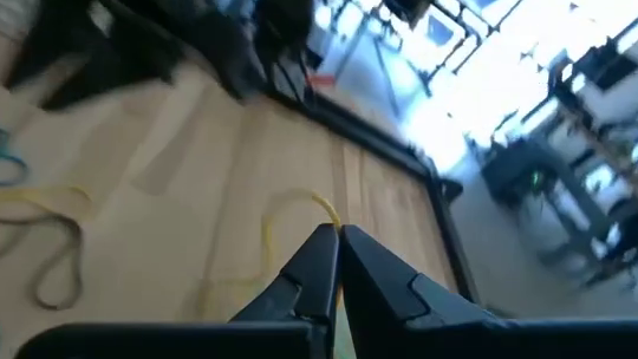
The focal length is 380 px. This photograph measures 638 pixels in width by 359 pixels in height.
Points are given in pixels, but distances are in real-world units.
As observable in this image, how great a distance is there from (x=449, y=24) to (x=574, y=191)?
2.077 meters

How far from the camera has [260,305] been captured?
0.063m

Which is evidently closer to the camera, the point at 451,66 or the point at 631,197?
the point at 631,197

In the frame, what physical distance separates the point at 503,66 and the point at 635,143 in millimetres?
1444

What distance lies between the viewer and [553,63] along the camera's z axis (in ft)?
12.262

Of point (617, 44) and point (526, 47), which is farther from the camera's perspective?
point (526, 47)

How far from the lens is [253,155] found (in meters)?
0.482

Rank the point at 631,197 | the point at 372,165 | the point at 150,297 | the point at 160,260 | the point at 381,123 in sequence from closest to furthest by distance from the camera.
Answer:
1. the point at 150,297
2. the point at 160,260
3. the point at 372,165
4. the point at 381,123
5. the point at 631,197

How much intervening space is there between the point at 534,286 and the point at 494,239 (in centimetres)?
39.6

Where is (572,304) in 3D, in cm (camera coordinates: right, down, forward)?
(180.6, 88.8, 276.0)

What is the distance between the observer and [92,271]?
0.918 ft

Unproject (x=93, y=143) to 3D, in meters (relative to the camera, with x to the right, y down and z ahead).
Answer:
(-0.213, -0.034, 0.356)

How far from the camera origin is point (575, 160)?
3.418m

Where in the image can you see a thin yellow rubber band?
(331, 211)

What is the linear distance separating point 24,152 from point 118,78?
0.146m

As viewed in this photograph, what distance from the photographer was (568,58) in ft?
11.806

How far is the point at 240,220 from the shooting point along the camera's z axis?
39.8 centimetres

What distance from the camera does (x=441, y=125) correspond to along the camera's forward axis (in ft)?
12.315
